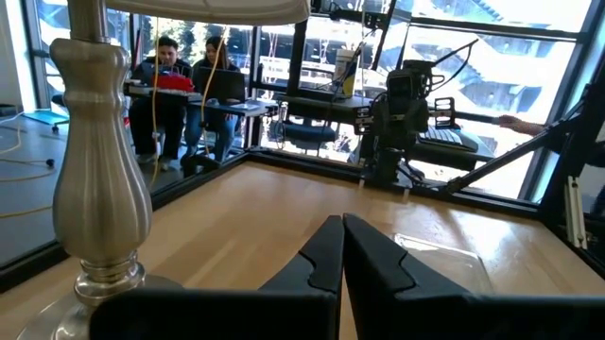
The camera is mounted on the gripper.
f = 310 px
(1) delta depth the spot at x=283, y=51 vs the spot at x=505, y=314?
Solution: Approximately 325.0 centimeters.
